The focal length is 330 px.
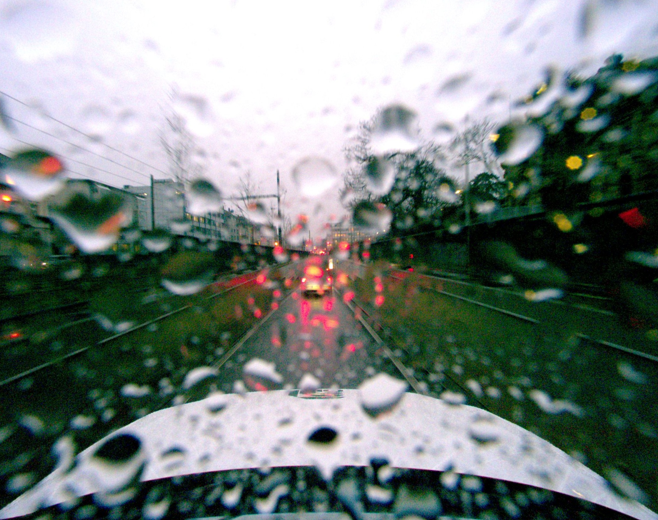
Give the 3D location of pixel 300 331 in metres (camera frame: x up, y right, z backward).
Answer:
(-3.54, -1.44, -16.69)

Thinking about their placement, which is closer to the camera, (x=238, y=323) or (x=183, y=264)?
(x=183, y=264)

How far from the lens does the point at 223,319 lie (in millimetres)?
7892

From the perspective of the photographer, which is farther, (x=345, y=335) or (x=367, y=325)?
(x=367, y=325)

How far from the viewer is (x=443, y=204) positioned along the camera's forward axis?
26.3 m

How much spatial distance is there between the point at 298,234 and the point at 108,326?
2213 inches

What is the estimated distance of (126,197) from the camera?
6256 centimetres

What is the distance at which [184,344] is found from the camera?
18.0 ft

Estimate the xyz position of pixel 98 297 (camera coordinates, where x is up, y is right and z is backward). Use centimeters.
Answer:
(-43, -265, -371)

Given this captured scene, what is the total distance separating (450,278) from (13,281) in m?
6.25

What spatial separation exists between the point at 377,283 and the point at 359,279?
6663 millimetres

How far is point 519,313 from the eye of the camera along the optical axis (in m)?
4.30

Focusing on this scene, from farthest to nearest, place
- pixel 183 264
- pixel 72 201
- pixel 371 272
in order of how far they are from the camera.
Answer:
pixel 72 201 → pixel 371 272 → pixel 183 264

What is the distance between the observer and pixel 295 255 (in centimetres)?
3671

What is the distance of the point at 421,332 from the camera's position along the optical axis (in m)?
7.23

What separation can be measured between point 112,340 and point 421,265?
7246 millimetres

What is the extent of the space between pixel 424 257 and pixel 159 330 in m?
6.36

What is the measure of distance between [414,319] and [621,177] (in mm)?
37035

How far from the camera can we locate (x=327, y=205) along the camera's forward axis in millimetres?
58928

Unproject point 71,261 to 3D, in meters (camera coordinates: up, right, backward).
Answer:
(-0.01, -2.70, -3.38)

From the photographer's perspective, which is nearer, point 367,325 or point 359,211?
point 367,325

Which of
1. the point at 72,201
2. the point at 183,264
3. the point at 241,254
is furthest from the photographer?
the point at 72,201

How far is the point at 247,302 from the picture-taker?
1079 centimetres
